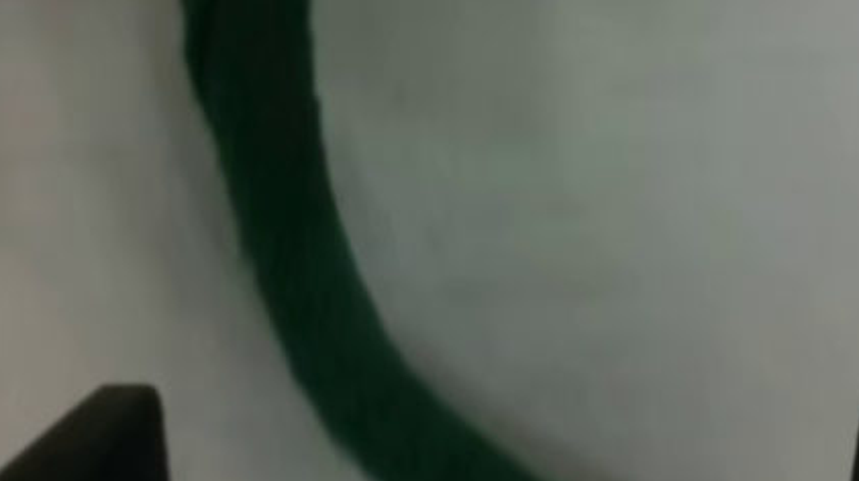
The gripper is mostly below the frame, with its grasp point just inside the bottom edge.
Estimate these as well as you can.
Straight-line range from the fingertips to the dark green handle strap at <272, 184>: 0.103 m.
